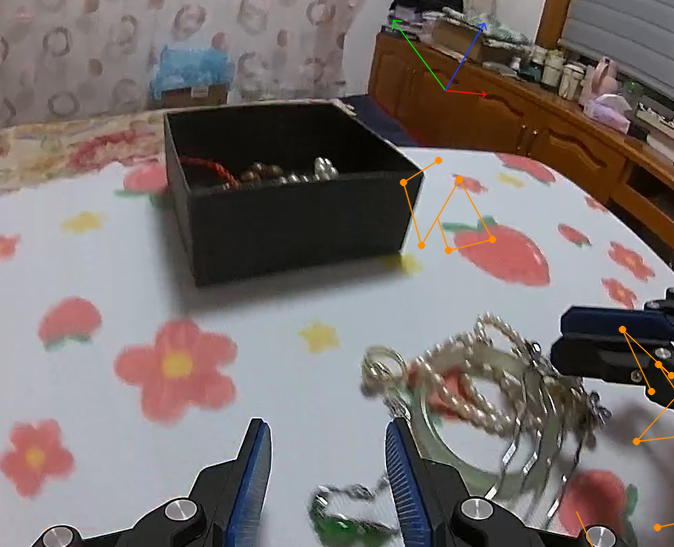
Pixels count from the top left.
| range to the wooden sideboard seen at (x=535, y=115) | 134.6 cm. |
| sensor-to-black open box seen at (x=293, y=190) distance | 19.8 cm. |
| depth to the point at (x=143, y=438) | 14.2 cm. |
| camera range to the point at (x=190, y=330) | 18.9 cm. |
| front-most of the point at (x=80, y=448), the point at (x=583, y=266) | The point at (x=80, y=448). |
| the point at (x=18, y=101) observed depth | 142.6 cm. |
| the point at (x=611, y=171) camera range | 111.3 cm. |
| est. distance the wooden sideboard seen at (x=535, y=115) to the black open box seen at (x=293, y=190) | 147.8 cm. |
